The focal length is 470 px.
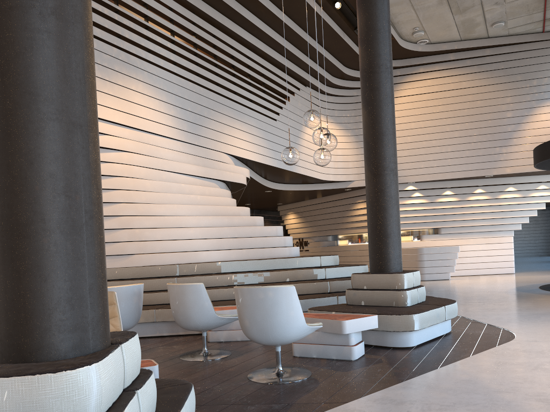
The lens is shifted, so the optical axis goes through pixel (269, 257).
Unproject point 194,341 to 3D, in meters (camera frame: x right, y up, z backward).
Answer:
(-0.89, -1.01, -5.61)

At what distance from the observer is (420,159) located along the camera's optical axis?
12.8 metres

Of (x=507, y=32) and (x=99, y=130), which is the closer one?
(x=99, y=130)

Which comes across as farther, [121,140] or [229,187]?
[229,187]

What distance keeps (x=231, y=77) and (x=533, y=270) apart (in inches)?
450

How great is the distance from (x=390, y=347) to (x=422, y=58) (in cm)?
1028

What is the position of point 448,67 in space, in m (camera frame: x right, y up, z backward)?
(4.71, 4.98, -12.44)

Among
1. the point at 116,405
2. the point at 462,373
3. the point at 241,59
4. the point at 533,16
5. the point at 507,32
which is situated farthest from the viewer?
the point at 507,32

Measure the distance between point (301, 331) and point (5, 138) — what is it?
2.64m

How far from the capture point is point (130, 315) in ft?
15.7

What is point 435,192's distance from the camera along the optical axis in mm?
13289

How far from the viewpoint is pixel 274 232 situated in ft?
25.5

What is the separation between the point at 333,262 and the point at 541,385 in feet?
14.5

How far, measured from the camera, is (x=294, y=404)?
3152mm

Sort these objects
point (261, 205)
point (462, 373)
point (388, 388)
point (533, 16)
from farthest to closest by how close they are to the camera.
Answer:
point (261, 205) > point (533, 16) > point (462, 373) > point (388, 388)

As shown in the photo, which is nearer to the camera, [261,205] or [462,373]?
[462,373]

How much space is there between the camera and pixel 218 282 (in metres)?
6.69

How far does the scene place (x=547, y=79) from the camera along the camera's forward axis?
11.9 m

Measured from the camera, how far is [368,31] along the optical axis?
5.35 m

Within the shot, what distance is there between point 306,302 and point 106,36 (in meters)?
4.46

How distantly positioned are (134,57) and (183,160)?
5.48 ft

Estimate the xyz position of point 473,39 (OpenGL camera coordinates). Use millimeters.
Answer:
(5186, 5543, -12041)

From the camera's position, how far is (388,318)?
4596mm
